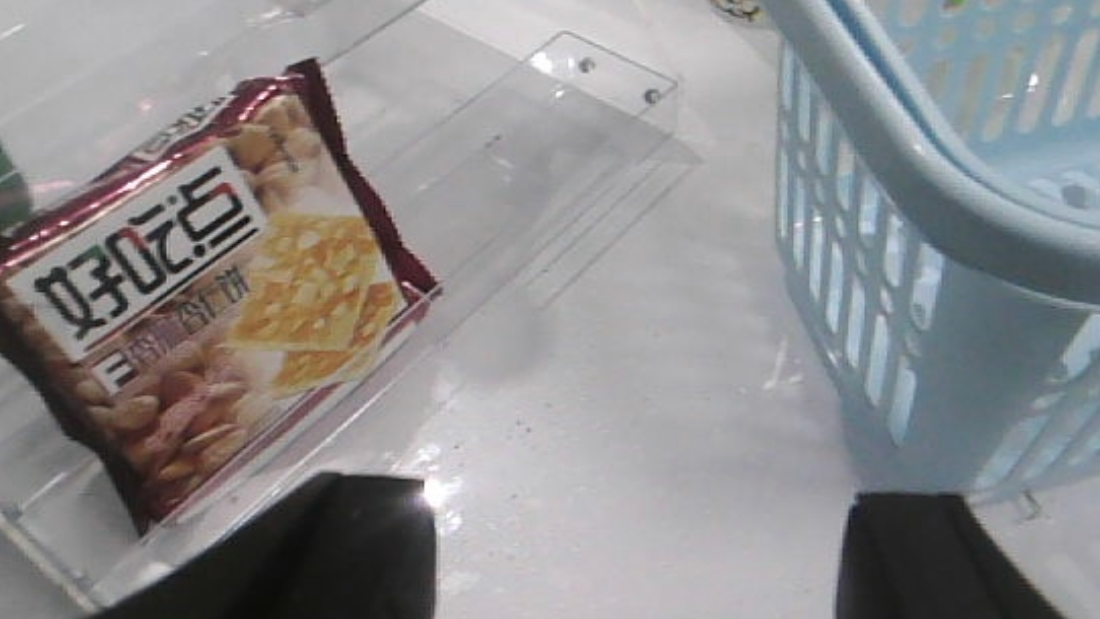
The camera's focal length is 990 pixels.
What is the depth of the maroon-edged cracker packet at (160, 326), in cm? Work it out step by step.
Real size: about 13.8 cm
Endpoints: (46, 401), (371, 189)
Size in the image = sqrt((371 - 46)^2 + (401 - 189)^2) = 388 px
Distance from the camera = focal length * real size / size in the image = 990 * 13.8 / 388 = 35.2 cm
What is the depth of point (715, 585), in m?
0.37
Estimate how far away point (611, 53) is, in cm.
58.4
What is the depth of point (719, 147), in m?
0.53
